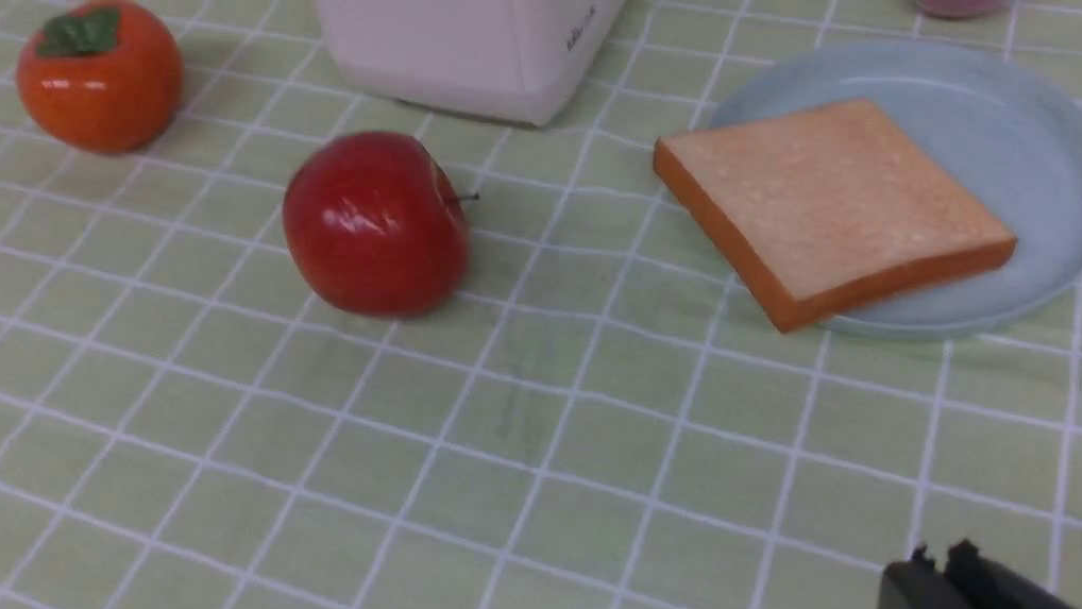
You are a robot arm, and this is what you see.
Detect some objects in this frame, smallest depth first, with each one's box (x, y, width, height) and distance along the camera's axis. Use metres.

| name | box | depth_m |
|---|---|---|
| red apple | [283, 131, 186, 186] | 0.401 |
| bread slice | [654, 99, 363, 234] | 0.413 |
| white plastic container | [316, 0, 307, 125] | 0.463 |
| orange persimmon | [16, 0, 168, 154] | 0.512 |

